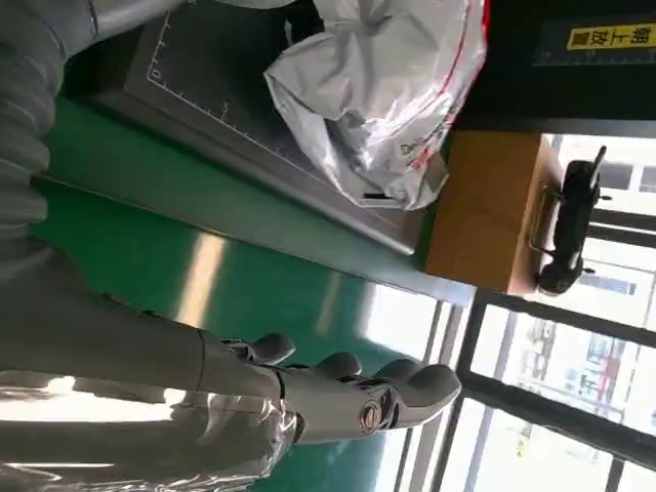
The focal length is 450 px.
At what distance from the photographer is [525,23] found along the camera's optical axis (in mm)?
426

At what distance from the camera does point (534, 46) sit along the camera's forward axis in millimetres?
417

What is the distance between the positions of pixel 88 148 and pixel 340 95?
0.132m

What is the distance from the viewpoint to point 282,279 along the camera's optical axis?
0.391m

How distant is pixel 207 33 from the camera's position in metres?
0.240

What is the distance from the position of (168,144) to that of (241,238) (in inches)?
3.78

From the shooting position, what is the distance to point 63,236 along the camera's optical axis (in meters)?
0.241

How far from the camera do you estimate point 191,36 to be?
233mm

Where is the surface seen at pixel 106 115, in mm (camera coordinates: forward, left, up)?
(228, 112, 66)

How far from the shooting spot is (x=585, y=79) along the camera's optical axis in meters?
0.386

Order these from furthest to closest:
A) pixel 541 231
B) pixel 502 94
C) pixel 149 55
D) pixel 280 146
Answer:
pixel 541 231, pixel 502 94, pixel 280 146, pixel 149 55

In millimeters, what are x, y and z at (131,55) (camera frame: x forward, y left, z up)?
(213, 93, 90)

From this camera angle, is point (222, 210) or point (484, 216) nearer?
point (222, 210)

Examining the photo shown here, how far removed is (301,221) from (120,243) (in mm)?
149

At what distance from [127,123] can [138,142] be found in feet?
0.052

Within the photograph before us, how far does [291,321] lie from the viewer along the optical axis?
0.418 meters

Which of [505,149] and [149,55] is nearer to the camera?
[149,55]

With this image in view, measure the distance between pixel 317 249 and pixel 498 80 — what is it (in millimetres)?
246

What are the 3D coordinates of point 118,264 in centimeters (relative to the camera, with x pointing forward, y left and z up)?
(26.9, 12.5, -1.1)

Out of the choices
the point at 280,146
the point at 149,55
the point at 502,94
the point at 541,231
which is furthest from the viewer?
the point at 541,231

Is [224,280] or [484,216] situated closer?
[224,280]

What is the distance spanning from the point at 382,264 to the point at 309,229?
152mm

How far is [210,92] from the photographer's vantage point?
0.249m
